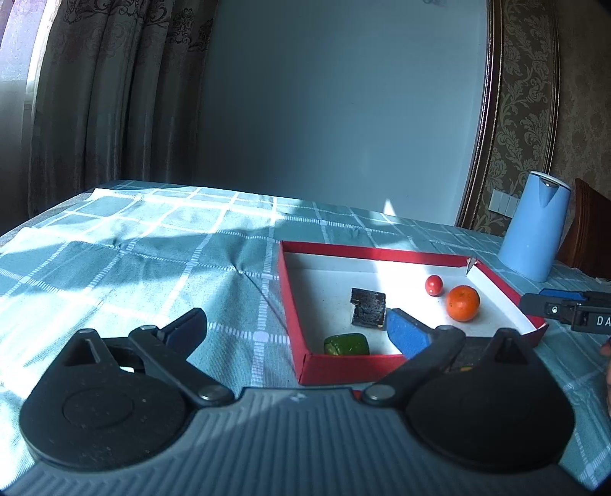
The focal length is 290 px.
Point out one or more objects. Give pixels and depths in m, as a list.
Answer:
- blue kettle (535,229): 0.455 m
- tangerine (463,303): 0.284 m
- checked tablecloth (134,244): 0.324 m
- cherry tomato (434,285): 0.328 m
- red box (344,368): 0.180 m
- dark cut chunk (367,307): 0.244 m

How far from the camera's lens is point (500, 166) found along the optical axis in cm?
89.9

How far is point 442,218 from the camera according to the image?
1114 mm

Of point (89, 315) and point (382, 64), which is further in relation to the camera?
point (382, 64)

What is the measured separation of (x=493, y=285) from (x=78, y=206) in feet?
2.330

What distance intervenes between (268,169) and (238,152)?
0.161m

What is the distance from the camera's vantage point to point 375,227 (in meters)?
0.577

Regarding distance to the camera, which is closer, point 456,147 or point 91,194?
point 91,194

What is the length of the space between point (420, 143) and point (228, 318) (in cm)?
108.9

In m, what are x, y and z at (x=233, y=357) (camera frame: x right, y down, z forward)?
(-0.049, 0.088, 0.199)

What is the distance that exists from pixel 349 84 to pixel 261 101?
15.15 inches

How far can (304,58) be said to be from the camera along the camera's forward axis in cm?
102.8

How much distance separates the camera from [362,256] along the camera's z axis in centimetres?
36.4

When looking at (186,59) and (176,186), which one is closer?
(176,186)

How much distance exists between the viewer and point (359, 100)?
1.043 m

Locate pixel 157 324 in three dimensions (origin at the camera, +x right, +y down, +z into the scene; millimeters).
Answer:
(-117, 69, 212)

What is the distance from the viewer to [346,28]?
0.948 metres

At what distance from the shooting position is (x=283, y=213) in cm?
52.7
